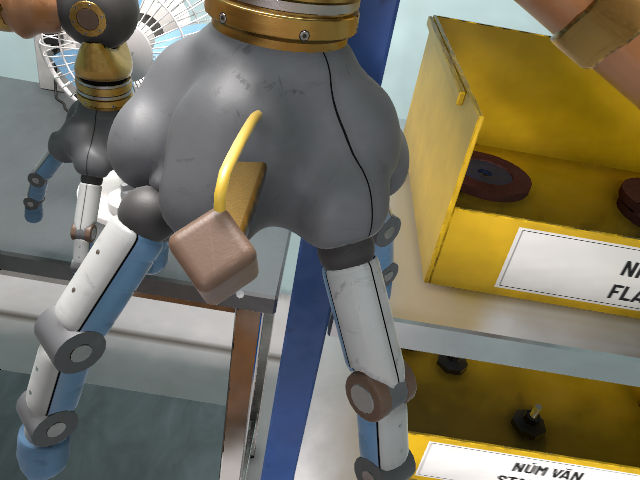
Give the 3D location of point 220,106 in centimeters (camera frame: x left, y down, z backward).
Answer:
(3.4, -4.6, -19.6)

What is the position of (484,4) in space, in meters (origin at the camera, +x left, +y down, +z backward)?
(-0.539, -0.771, -1.860)

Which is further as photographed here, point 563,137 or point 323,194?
point 563,137

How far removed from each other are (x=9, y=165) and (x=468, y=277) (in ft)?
2.766

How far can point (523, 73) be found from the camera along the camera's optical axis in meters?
0.643

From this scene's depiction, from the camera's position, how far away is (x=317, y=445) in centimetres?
60.3

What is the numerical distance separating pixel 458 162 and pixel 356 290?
0.212 m

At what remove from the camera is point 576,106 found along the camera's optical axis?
66.0 centimetres

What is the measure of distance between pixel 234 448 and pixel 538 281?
0.743 m

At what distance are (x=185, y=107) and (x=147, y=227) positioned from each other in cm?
4.9

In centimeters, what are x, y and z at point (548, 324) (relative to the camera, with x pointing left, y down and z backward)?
(-17.2, 6.4, -42.9)

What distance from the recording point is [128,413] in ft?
5.586

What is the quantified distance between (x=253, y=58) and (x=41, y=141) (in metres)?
0.986

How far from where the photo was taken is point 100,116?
2.051 ft

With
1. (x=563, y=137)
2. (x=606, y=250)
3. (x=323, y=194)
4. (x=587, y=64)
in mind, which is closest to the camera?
(x=587, y=64)

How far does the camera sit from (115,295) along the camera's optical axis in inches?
8.86

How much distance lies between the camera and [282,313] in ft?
8.141

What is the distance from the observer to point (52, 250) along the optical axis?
2.619ft

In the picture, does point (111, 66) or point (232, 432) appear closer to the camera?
point (111, 66)

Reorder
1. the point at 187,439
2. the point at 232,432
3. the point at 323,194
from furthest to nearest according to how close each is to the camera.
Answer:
the point at 187,439 > the point at 232,432 > the point at 323,194

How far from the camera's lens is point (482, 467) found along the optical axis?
568 mm

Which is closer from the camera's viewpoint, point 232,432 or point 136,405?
point 232,432

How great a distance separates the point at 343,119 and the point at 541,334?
27.9cm
